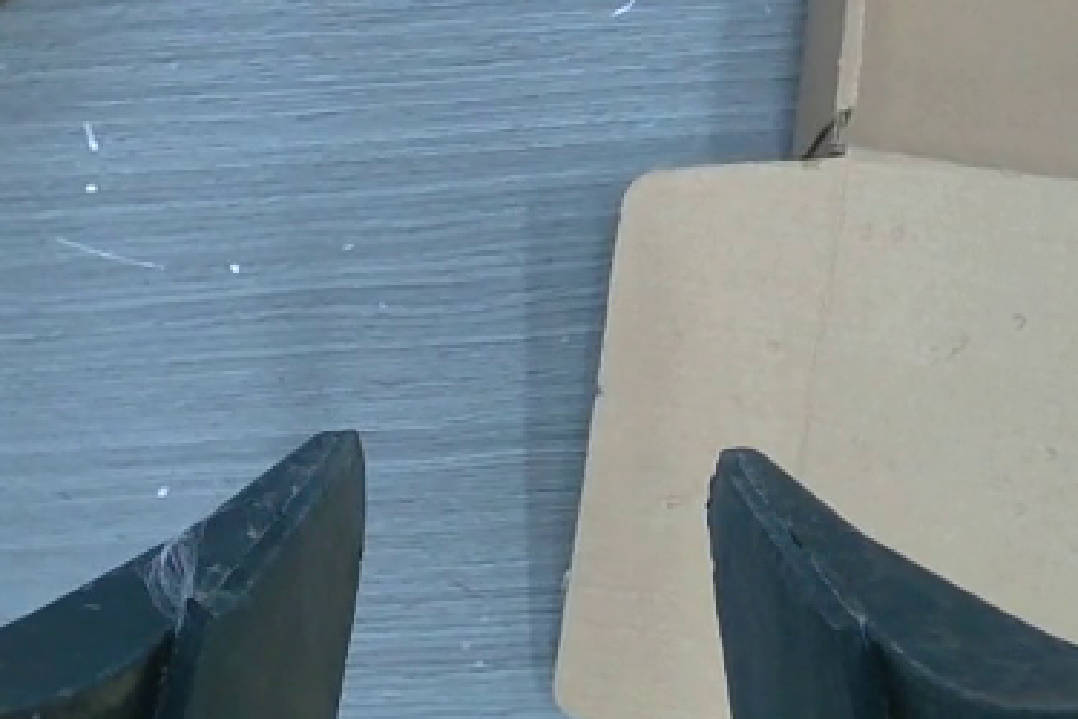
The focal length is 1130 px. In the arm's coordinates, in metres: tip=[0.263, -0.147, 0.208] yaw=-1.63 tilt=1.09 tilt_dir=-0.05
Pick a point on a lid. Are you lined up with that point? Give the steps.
Lid: at (1059, 406)
Where the gripper would land if lowered straight down: (537, 515)
Error right in the picture ≈ 0.142 m
Error up in the picture ≈ 0.028 m
Picture right, in the arm's axes = (cos(yaw), sin(yaw)) = (cos(-1.63), sin(-1.63)) = (-0.059, -0.998)
Picture up, in the arm's axes = (-sin(yaw), cos(yaw)) = (0.998, -0.059)
Move = error right · picture right + error up · picture up = 0.142 · (-0.059, -0.998) + 0.028 · (0.998, -0.059) = (0.020, -0.143) m
Goal = tip + move = (0.263, -0.147) + (0.020, -0.143) = (0.283, -0.290) m
Length of the move = √(0.020² + (-0.143)²) = 0.144 m
Lined up (within 0.02 m)? 0.144 ≥ 0.02, so no
